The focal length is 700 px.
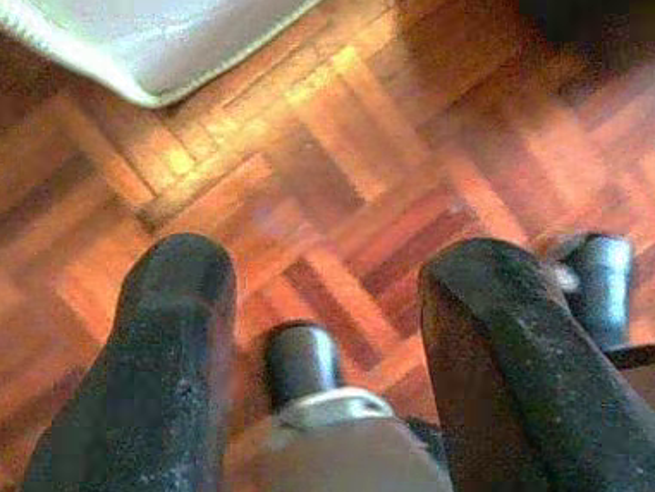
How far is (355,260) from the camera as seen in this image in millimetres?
656

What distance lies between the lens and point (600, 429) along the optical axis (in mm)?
63

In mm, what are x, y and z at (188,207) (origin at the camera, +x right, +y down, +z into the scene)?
(-128, -35, 628)

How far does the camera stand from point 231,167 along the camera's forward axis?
630mm

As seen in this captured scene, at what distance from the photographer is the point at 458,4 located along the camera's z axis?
649mm

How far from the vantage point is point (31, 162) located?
23.69 inches

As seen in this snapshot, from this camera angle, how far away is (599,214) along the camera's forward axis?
69.1 cm

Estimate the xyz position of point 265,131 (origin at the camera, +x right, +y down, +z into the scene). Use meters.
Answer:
(-0.057, -0.104, 0.633)

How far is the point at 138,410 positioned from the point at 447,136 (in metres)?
0.627

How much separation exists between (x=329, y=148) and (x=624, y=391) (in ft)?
1.932

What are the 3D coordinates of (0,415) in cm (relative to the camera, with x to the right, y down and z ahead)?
(-29.7, 15.5, 61.2)

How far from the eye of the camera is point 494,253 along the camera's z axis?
94mm

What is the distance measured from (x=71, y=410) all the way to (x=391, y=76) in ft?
2.019

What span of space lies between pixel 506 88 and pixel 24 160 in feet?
1.469

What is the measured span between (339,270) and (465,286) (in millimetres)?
567

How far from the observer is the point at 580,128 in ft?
2.230

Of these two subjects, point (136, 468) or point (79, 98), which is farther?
point (79, 98)

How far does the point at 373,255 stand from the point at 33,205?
12.37 inches

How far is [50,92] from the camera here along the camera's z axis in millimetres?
596

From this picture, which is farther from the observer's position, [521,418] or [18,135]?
[18,135]
